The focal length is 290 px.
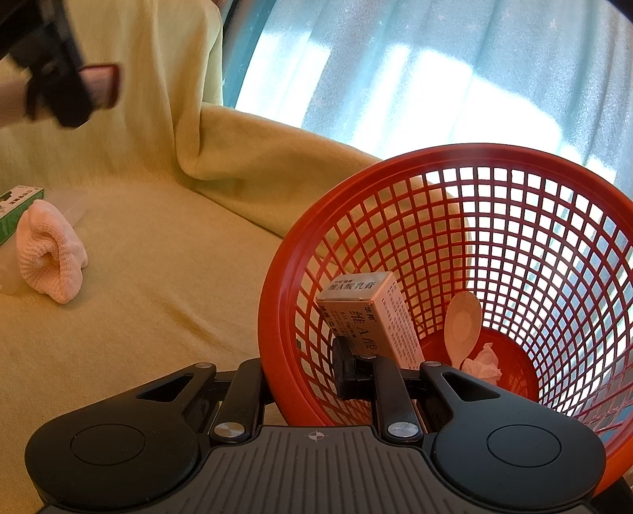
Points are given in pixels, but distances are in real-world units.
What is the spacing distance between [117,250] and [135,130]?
224 millimetres

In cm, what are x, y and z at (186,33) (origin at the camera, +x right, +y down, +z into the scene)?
(-21.2, -38.0, 32.1)

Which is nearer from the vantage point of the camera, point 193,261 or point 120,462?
point 120,462

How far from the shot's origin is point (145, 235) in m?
0.331

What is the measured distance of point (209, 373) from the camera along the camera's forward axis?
0.082m

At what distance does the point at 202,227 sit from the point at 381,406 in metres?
0.400

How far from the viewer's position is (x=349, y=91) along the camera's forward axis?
0.496 metres

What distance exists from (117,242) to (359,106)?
48.9 cm

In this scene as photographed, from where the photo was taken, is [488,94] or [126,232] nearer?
[126,232]

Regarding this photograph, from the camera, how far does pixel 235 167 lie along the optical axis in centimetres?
46.6

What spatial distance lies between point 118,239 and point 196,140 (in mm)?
235

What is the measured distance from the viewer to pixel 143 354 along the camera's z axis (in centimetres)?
19.9

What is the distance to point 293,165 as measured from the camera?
1.402 feet

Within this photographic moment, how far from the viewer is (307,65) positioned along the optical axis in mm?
486

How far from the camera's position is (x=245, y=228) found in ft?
1.501

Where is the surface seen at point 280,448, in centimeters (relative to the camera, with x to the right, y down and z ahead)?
(-0.8, 3.6, 5.1)

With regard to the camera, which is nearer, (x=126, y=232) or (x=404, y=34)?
(x=126, y=232)
